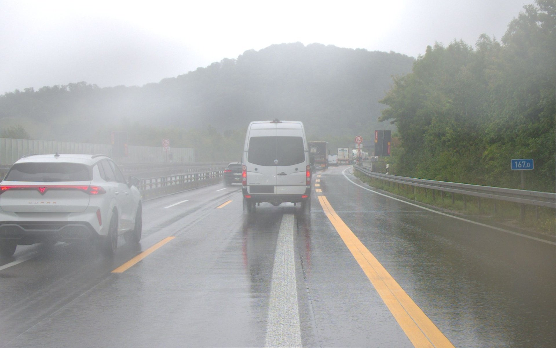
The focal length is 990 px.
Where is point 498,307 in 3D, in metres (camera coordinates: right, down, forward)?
(5.28, 3.23, 23.57)

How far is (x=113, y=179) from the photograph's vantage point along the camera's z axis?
1414 cm

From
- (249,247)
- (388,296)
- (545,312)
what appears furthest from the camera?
(249,247)

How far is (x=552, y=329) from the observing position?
2317 centimetres

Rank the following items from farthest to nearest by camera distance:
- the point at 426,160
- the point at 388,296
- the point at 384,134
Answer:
1. the point at 384,134
2. the point at 426,160
3. the point at 388,296

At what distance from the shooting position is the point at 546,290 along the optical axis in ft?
77.4

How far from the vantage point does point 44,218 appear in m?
13.9

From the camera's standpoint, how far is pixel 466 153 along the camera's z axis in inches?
2178

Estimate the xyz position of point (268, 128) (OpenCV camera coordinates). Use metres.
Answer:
(-0.22, -1.15, 27.46)

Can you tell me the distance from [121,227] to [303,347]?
24.4 ft

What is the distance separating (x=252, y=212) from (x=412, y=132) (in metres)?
53.9

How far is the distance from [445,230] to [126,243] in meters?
11.9

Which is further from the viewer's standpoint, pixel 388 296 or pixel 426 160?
pixel 426 160

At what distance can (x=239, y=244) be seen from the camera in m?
27.3

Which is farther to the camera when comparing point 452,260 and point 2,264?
point 452,260

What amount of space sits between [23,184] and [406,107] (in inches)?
2468

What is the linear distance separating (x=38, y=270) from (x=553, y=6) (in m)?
22.3

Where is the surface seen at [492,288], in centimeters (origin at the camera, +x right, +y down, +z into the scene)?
(515, 278, 2366)

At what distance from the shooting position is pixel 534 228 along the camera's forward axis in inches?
864

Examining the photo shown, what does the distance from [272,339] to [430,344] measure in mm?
1320

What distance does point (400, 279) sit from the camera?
41.4 ft

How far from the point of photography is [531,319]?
2345 cm

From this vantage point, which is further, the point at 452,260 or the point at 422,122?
the point at 422,122
